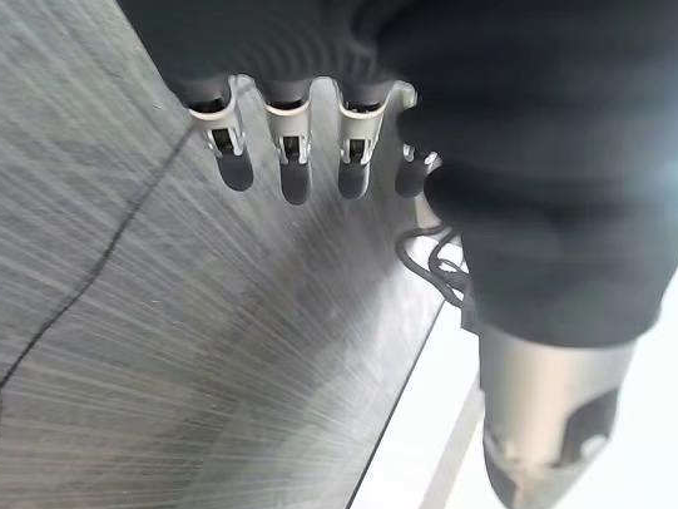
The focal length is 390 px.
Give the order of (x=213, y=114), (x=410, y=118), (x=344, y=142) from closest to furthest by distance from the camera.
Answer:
(x=410, y=118) → (x=213, y=114) → (x=344, y=142)

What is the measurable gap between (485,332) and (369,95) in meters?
0.088

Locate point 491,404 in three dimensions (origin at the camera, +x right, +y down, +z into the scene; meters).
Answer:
(0.028, 0.027, 0.069)

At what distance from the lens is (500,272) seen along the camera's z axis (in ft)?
0.185

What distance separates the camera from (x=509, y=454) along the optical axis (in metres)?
0.067

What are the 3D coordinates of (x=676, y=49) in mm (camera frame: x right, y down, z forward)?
(34, -20, 39)

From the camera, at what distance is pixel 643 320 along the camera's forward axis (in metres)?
0.051

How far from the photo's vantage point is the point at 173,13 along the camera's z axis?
0.218ft

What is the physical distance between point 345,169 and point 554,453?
14.1 centimetres

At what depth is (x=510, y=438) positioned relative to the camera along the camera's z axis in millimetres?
66

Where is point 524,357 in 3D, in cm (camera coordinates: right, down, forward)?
(2.8, 1.6, 5.8)

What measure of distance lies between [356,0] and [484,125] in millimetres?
25

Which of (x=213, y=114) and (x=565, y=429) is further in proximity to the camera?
(x=213, y=114)

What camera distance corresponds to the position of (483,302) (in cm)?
6.2

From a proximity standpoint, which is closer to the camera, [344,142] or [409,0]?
[409,0]

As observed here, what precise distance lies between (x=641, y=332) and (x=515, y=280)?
0.059 feet

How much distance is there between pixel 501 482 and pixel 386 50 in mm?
79

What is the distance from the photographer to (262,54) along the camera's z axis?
0.238 feet

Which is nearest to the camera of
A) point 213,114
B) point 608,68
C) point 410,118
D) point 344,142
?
point 608,68

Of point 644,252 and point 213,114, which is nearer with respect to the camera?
point 644,252

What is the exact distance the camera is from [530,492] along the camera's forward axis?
0.068m

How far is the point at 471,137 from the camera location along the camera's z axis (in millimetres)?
53

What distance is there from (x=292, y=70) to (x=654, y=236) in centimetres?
6.4
